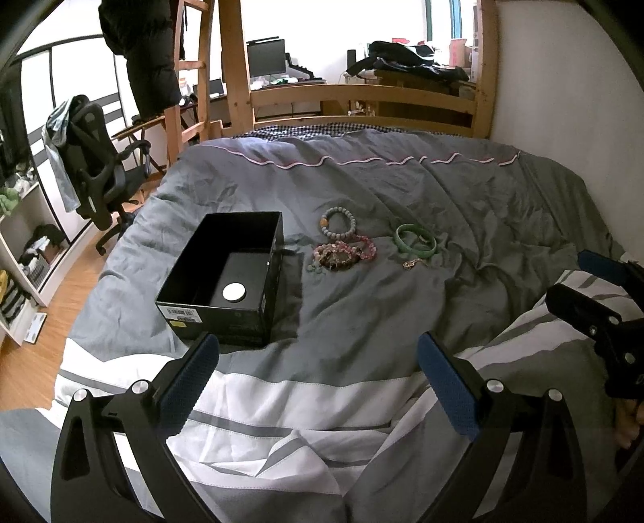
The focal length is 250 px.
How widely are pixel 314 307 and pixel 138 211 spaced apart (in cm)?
179.1

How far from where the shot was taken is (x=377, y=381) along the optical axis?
0.208 metres

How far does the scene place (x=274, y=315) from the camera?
0.293 m

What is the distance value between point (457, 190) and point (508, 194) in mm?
126

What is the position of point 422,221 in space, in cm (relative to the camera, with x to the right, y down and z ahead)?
(18.3, -8.4, 41.2)

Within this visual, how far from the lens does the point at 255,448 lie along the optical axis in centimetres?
15.7

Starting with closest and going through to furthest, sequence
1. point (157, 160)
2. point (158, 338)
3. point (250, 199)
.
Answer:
point (158, 338) < point (250, 199) < point (157, 160)

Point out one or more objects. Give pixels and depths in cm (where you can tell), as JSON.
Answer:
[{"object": "small chain", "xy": [413, 262]}, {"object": "black box", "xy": [226, 278], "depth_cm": 33.6}, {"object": "striped blanket", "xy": [306, 386], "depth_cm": 20.4}, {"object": "gray bead bracelet", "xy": [339, 222]}]

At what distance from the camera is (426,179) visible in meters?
0.484

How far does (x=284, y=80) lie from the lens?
1.431 m

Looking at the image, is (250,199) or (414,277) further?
(250,199)

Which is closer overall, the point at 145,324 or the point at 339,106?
the point at 145,324

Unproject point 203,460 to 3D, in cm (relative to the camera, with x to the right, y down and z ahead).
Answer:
(-9.6, 15.8, 14.1)

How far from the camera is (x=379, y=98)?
82.8 cm

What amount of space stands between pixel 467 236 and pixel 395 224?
13.1 centimetres

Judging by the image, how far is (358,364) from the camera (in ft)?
0.738

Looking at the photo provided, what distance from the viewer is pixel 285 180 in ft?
1.652

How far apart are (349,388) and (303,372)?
0.044 meters
